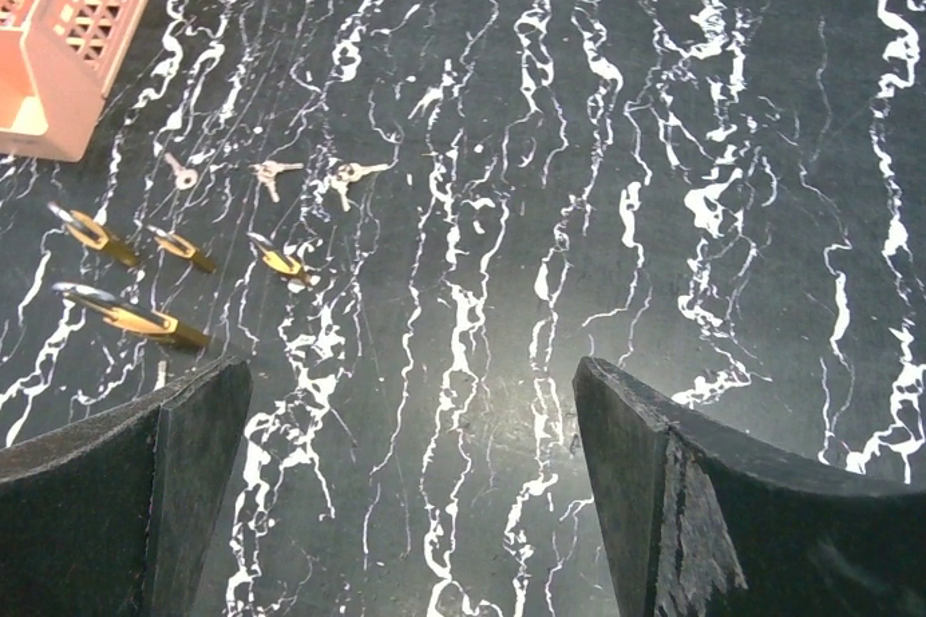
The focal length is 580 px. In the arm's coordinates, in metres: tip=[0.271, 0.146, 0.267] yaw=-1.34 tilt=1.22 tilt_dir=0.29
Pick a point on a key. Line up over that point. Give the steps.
Key: pixel (185, 174)
Going straight down, the gripper lands at: (486, 454)
Error right in the image ~ -0.243 m
Error up in the image ~ 0.232 m
Image right, in the arm's axes = (cos(yaw), sin(yaw)) = (cos(-1.34), sin(-1.34)) = (0.229, -0.973)
Image up, in the arm's axes = (-sin(yaw), cos(yaw)) = (0.973, 0.229)
Move = error right * image right + error up * image up = -0.243 * (0.229, -0.973) + 0.232 * (0.973, 0.229) = (0.170, 0.290) m
Target = tip + move = (0.271, 0.146) + (0.170, 0.290) = (0.441, 0.436) m
Length of the move = sqrt(0.170**2 + 0.290**2) = 0.336 m
Lined up to begin with (within 0.02 m)? 0.336 >= 0.02, so no
